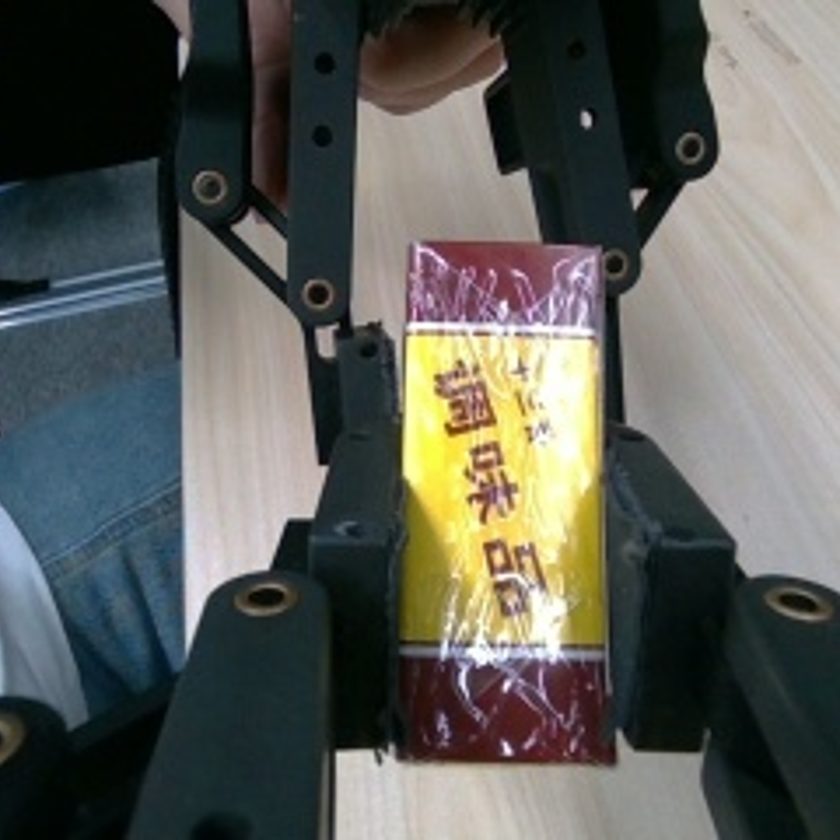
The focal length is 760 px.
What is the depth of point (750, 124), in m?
0.325
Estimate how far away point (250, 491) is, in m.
0.248
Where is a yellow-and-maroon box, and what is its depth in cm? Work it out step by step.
Location: (502, 610)
Edge pixels: (507, 243), (507, 761)
Size in pixels = 761 − 243 = 518 px
True size ≈ 6.0 cm
Distance from the camera = focal length × true size ÷ size in pixels = 760 × 6.0 ÷ 518 = 8.8 cm
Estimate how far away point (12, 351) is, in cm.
117.3
